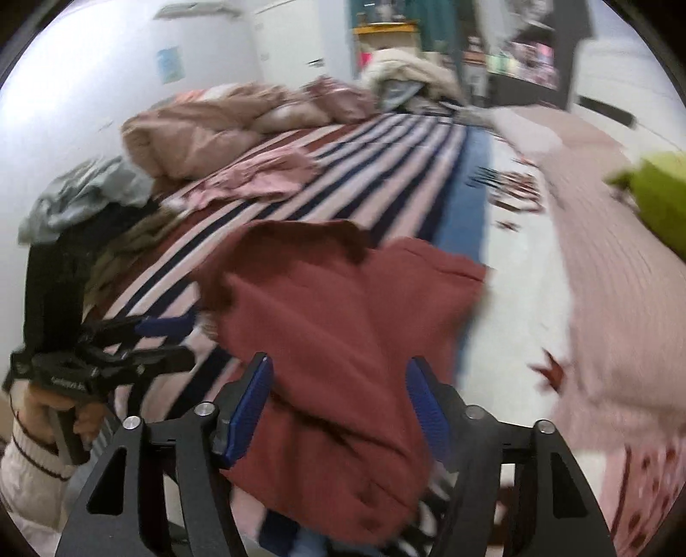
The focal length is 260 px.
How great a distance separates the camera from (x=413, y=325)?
7.83 inches

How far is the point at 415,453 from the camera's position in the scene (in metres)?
0.137

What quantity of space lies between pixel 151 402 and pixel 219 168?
2.325 feet

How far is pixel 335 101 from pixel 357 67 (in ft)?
6.815

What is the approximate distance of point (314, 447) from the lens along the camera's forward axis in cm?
15.1

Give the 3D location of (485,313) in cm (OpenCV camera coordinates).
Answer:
(14.7, 2.2, 23.2)

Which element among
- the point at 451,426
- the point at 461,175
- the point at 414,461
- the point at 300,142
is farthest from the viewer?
the point at 300,142

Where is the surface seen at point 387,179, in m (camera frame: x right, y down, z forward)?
(0.099, -0.222, 0.485)

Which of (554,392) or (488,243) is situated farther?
(488,243)

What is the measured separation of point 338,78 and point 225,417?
133.32 inches

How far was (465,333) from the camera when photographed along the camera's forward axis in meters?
0.223

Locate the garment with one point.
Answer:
(334, 300)

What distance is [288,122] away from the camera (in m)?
0.890

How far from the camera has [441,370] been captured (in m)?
0.179

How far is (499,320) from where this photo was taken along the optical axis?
0.731ft

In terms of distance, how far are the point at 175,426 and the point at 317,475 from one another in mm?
114

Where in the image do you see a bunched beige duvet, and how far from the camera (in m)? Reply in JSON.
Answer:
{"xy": [192, 133], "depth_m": 0.589}

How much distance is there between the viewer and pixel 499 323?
0.726 feet

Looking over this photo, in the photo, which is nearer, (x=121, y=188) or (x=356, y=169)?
(x=121, y=188)
